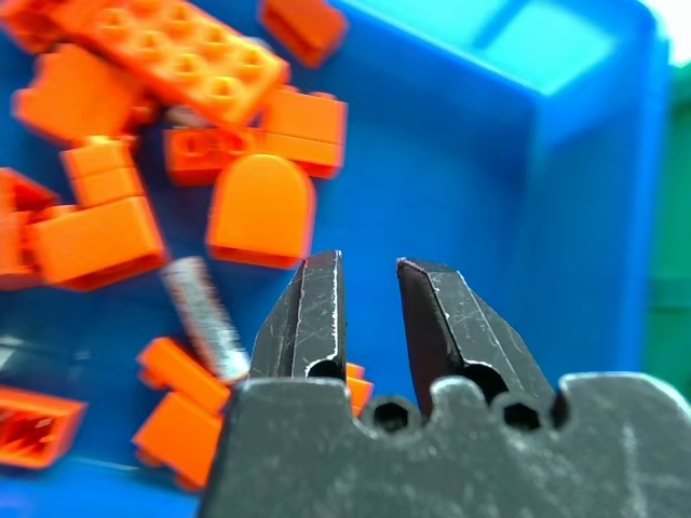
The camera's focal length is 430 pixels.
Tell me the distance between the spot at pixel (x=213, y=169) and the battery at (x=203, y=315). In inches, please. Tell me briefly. Just about 2.0 inches.
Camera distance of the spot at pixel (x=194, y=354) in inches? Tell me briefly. It's about 6.0 inches away.
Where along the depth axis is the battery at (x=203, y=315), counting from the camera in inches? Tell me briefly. It's 5.8 inches away.
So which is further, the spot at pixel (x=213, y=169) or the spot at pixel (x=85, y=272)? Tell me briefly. I think the spot at pixel (x=213, y=169).
